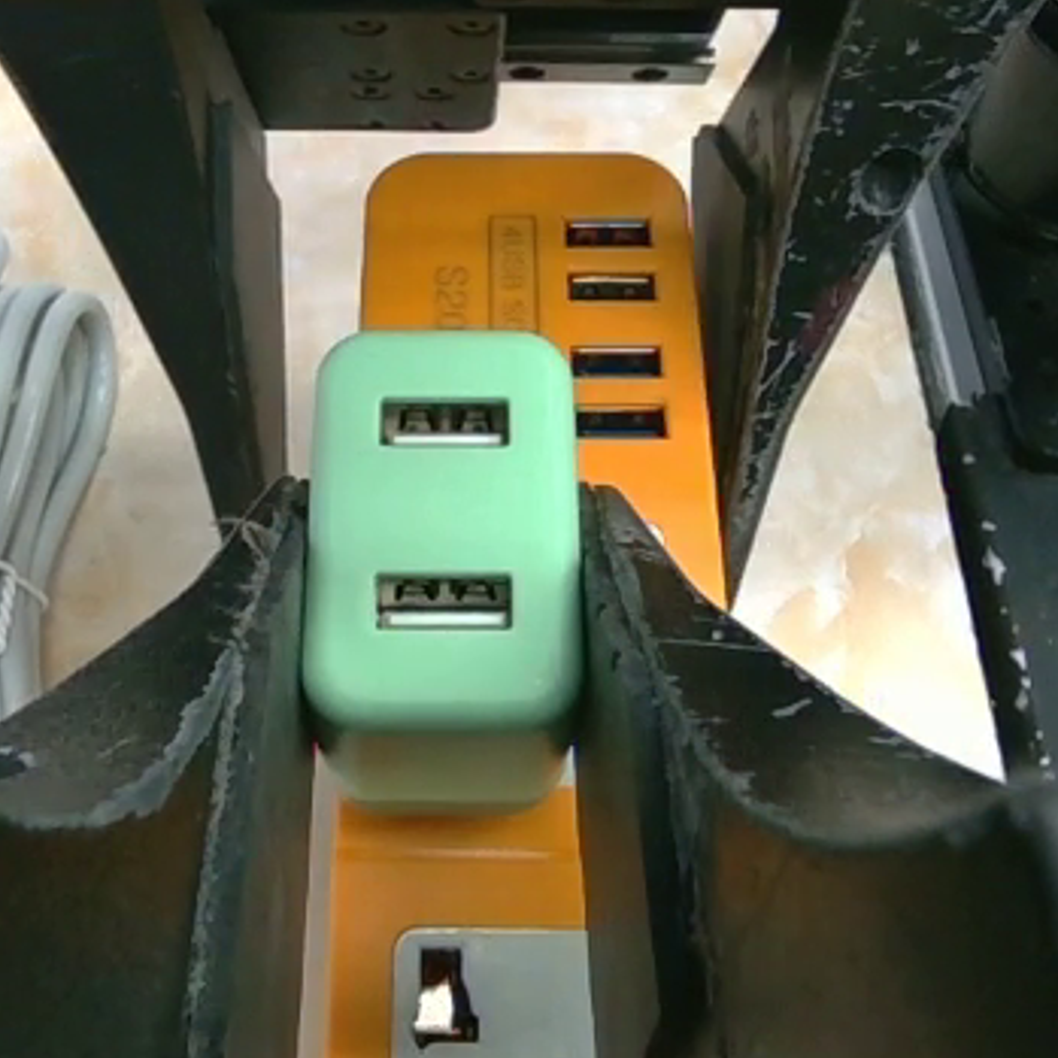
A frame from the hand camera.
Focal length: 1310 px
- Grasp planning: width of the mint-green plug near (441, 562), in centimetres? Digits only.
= 2.5
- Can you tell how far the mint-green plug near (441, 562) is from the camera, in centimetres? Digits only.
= 11.9
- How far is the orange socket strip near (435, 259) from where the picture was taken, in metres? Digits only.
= 0.188
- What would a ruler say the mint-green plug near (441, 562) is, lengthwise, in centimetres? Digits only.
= 4.9
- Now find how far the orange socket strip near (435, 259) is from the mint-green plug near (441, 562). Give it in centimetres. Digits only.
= 7.7
